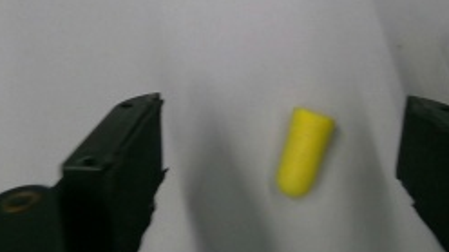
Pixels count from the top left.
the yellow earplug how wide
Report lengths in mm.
10mm
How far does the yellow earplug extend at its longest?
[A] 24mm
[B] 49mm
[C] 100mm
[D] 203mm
A
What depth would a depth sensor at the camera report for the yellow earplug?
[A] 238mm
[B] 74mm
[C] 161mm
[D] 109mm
D
